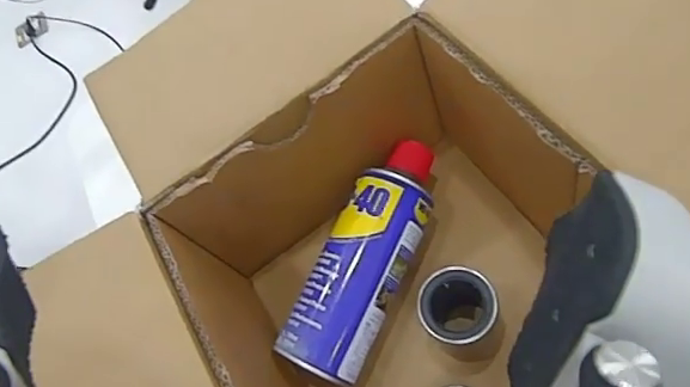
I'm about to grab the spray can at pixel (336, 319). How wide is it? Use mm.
62 millimeters.

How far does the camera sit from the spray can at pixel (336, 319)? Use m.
0.401 meters.

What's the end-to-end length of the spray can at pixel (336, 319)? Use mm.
190 millimeters.

